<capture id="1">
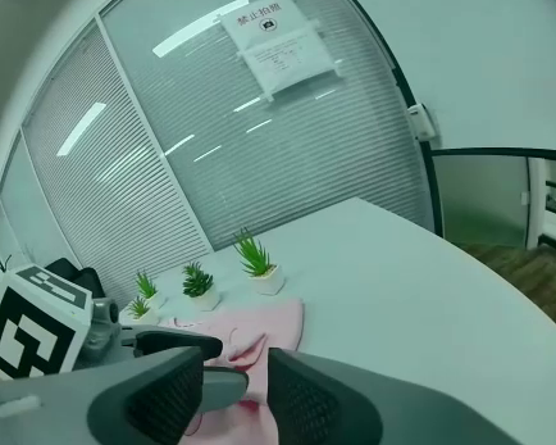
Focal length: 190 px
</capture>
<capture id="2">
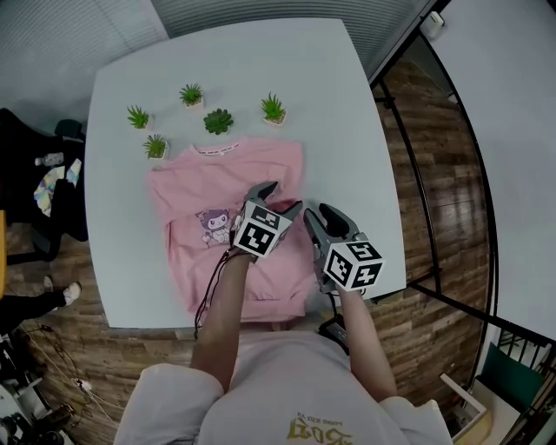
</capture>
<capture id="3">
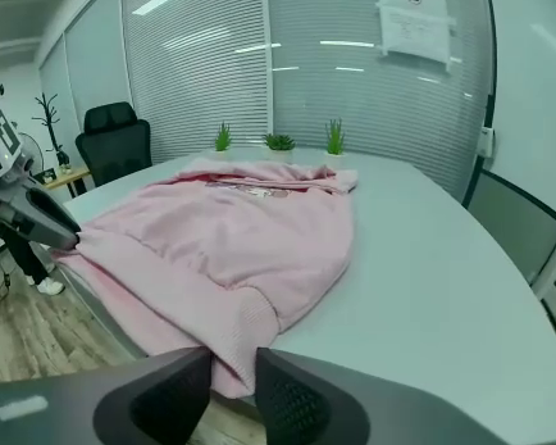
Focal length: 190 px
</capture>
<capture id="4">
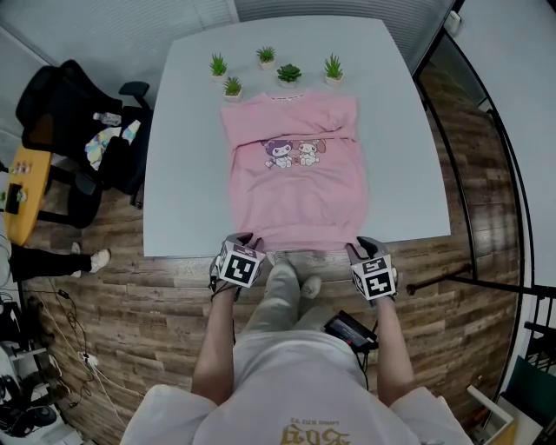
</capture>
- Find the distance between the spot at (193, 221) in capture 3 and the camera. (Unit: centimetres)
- 22.9cm
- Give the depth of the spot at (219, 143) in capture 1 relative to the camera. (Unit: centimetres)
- 80.9cm
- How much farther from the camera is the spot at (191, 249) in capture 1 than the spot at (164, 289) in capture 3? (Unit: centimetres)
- 80.3cm
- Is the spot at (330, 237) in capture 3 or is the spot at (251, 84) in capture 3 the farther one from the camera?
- The spot at (251, 84) in capture 3
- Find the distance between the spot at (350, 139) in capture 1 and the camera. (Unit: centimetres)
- 80.4cm
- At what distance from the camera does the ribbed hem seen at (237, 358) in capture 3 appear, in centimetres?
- 9.2cm
